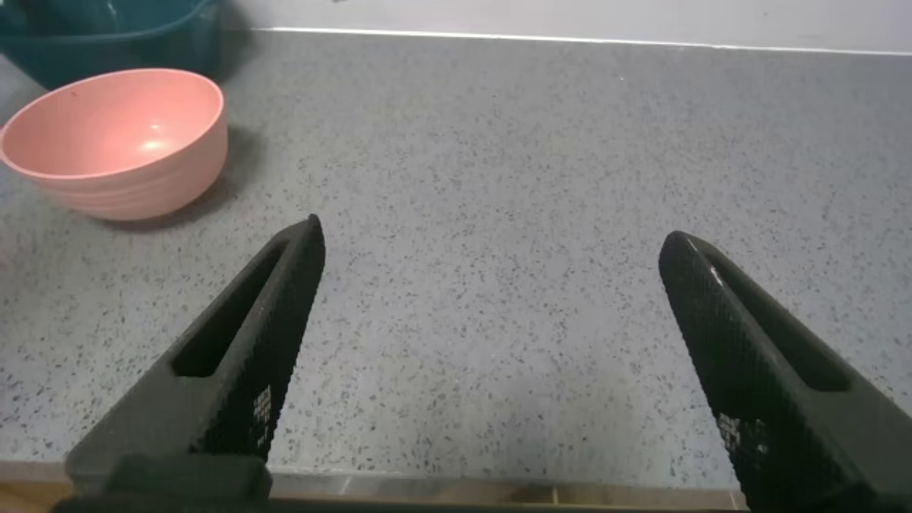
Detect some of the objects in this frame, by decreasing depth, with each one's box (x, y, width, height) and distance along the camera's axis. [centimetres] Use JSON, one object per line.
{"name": "teal plastic container", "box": [0, 0, 221, 90], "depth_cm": 39.9}
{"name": "pink bowl", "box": [0, 70, 228, 149], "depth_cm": 39.0}

